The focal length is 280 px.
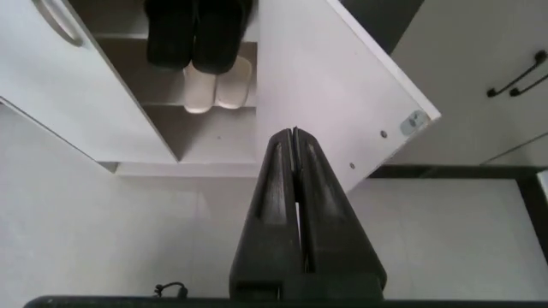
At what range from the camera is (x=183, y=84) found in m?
0.691

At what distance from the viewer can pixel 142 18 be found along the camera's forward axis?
538mm

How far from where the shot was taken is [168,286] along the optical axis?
0.840 metres

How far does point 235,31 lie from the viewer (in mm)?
496

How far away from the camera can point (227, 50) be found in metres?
0.488

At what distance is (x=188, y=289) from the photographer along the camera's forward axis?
84.8 centimetres

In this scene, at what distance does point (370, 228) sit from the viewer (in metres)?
0.993
